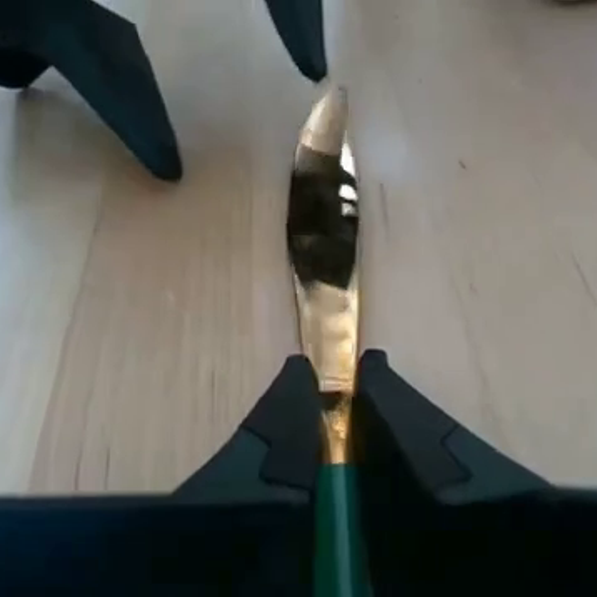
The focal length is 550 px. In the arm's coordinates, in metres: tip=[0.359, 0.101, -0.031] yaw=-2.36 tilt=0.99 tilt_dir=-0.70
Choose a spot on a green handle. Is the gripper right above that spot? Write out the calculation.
Green handle: at (342, 524)
Spot straight below the gripper: (336, 395)
Error right in the image ≈ 0.000 m
Error up in the image ≈ -0.028 m
Image right, in the arm's axes = (cos(yaw), sin(yaw)) = (cos(-2.36), sin(-2.36)) = (-0.710, -0.704)
Image up, in the arm's axes = (-sin(yaw), cos(yaw)) = (0.704, -0.710)
Move = error right × image right + error up × image up = 0.000 × (-0.710, -0.704) + (-0.028) × (0.704, -0.710) = (-0.020, 0.020) m
Target = tip + move = (0.359, 0.101) + (-0.020, 0.020) = (0.339, 0.121) m
Length of the move = √((-0.020)² + 0.020²) = 0.028 m
Lined up (within 0.02 m)? 0.028 ≥ 0.02, so no
